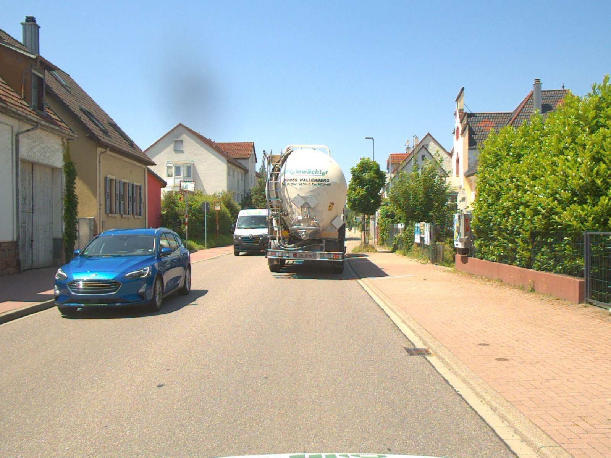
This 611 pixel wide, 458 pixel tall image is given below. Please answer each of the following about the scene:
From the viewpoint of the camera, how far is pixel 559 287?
12.3 m

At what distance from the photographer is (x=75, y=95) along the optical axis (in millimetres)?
31360

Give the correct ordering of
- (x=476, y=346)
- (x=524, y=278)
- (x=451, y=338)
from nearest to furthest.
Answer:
(x=476, y=346) → (x=451, y=338) → (x=524, y=278)

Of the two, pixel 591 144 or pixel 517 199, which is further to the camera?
pixel 517 199

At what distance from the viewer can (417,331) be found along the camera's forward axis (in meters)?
9.25

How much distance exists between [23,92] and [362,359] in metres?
16.9

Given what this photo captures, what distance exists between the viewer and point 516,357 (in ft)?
23.4

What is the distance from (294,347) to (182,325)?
2377mm

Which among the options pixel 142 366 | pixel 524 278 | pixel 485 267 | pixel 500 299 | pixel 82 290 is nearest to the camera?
pixel 142 366

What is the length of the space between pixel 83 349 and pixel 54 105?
20819mm

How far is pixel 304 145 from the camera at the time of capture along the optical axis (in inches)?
738

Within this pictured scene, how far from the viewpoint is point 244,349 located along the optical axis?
25.7ft

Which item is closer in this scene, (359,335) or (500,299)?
(359,335)

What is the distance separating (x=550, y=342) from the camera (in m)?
8.00

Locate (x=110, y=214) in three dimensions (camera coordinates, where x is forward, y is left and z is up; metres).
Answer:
(27.95, 8.81, 0.62)

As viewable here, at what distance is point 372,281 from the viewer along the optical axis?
1770 cm

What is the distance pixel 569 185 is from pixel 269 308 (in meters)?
6.33

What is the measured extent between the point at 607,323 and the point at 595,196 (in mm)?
3239

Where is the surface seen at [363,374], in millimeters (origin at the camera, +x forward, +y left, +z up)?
(6628, -625, -1493)

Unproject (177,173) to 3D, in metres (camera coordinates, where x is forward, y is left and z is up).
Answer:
(70.43, 14.58, 6.10)

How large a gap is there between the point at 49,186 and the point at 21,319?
12010 millimetres

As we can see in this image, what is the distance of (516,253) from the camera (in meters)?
15.2

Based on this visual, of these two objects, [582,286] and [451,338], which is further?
[582,286]
